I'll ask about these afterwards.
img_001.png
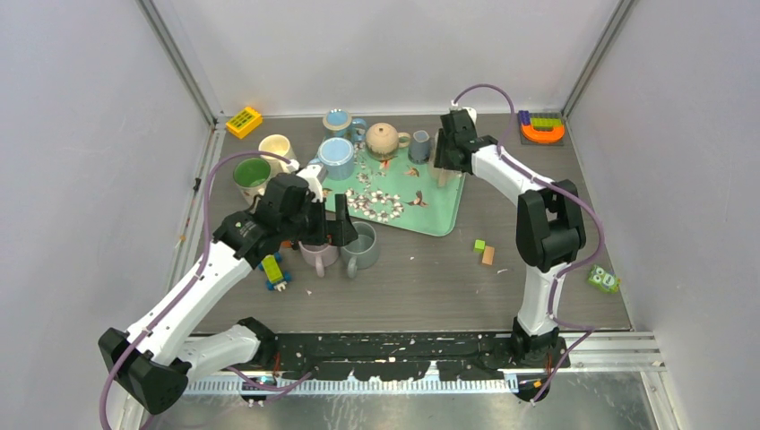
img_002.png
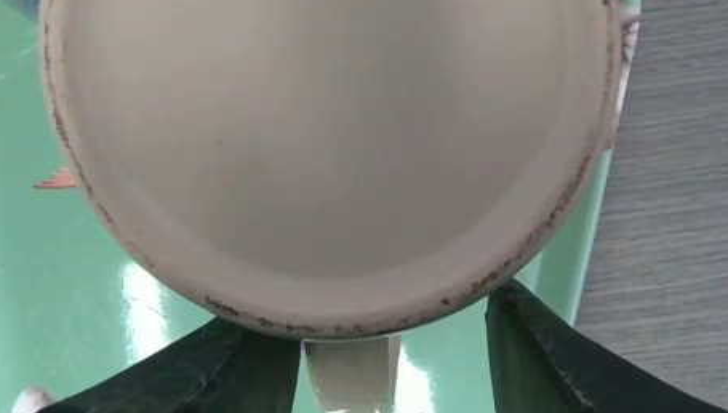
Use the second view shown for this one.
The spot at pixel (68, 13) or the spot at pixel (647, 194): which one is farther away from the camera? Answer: The spot at pixel (647, 194).
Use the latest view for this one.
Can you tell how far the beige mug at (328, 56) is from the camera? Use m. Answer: 0.093 metres.
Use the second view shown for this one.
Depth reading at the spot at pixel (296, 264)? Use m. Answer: 0.096 metres.
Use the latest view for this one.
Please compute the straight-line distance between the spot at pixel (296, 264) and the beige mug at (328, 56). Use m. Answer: 0.029 metres.
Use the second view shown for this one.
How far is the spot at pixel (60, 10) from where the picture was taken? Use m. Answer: 0.095 metres.
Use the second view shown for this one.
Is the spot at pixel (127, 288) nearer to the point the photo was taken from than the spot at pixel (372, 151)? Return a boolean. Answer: False
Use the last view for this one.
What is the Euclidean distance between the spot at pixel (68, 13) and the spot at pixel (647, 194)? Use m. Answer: 0.184 metres.
